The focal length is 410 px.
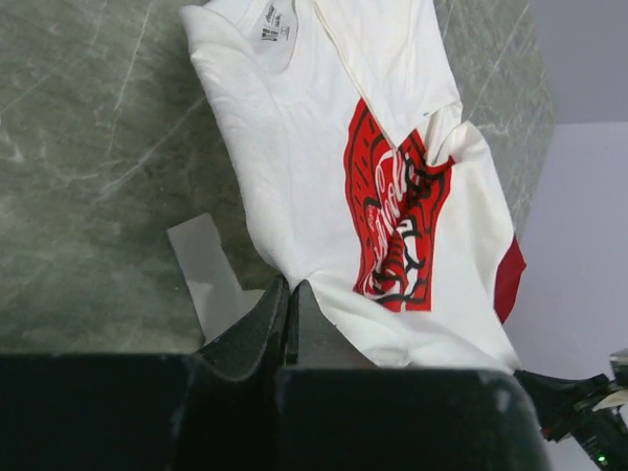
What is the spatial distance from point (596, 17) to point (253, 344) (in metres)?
0.842

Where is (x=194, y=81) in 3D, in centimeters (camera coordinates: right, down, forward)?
(-8.0, -10.4, 27.4)

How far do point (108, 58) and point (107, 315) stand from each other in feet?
0.509

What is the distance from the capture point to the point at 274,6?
295 millimetres

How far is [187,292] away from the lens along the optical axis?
296 millimetres

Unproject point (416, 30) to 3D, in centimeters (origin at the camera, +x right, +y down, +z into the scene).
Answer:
(10.8, -21.7, 43.3)

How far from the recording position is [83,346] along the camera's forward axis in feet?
0.816

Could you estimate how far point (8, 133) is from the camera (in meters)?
0.205

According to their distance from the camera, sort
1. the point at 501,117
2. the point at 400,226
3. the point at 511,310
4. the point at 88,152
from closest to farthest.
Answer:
the point at 88,152 < the point at 400,226 < the point at 501,117 < the point at 511,310

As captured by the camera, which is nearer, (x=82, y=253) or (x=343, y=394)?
(x=343, y=394)

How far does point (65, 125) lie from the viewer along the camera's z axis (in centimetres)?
22.3

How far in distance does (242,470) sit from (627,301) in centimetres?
90.2

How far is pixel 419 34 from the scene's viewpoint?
0.440 meters

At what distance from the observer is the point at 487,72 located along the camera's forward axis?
0.607 meters

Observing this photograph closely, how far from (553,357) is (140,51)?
85.0 centimetres

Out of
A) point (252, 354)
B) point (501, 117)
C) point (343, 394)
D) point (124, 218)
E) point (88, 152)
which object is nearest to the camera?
point (343, 394)

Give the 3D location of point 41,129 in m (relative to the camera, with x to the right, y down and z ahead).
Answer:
(-0.145, -0.057, 0.215)

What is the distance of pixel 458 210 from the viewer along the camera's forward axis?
52.1 cm

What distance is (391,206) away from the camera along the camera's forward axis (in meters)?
0.449

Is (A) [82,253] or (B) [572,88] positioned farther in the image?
(B) [572,88]

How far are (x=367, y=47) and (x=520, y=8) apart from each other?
0.440 meters

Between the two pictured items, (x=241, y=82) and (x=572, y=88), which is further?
(x=572, y=88)

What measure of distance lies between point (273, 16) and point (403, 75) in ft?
0.609
